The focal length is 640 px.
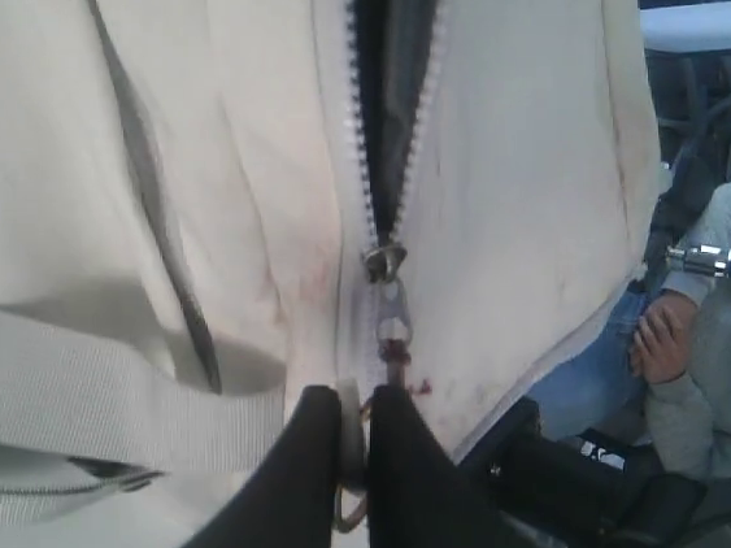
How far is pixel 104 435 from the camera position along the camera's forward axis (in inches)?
8.27

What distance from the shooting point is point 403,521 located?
7.6 centimetres

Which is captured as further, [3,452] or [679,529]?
[679,529]

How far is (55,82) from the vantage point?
0.605 ft

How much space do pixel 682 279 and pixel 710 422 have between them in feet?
0.969

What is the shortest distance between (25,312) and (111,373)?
0.035 m

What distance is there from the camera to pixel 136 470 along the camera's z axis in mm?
238

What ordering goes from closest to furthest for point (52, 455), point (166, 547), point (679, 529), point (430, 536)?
1. point (430, 536)
2. point (52, 455)
3. point (166, 547)
4. point (679, 529)

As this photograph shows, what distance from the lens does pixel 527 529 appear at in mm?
543

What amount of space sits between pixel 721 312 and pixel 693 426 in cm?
24.8

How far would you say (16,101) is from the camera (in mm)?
186

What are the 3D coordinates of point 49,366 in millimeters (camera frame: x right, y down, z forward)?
(-102, 30, 206)

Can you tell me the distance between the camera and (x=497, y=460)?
542 millimetres

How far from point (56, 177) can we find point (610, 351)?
4.237 ft

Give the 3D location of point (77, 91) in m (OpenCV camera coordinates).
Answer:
(-0.084, -0.053, 0.185)

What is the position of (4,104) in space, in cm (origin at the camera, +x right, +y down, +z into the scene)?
(-10.6, -5.0, 18.6)

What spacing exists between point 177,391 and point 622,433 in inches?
55.93

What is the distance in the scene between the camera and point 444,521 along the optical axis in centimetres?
7.5

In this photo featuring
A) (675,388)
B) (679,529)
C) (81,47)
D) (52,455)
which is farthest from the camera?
(675,388)

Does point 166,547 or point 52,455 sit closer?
point 52,455

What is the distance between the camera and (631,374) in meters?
1.409

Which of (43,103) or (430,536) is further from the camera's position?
(43,103)

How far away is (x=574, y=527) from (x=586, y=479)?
0.122 feet
